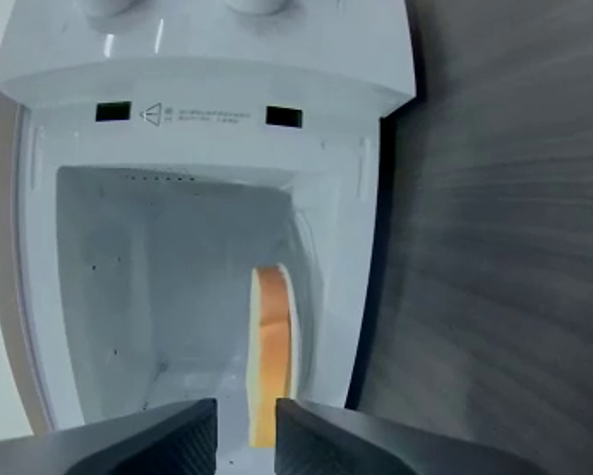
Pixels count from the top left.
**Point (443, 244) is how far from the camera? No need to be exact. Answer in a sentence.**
Point (443, 244) sits about 5 inches away.

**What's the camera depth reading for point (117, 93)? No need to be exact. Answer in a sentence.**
I'd estimate 5 inches.

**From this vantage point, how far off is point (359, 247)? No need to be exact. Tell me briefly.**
7 inches or so.

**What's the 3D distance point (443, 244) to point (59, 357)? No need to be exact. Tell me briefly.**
10 inches or so.

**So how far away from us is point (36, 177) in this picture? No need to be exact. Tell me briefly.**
4 inches.

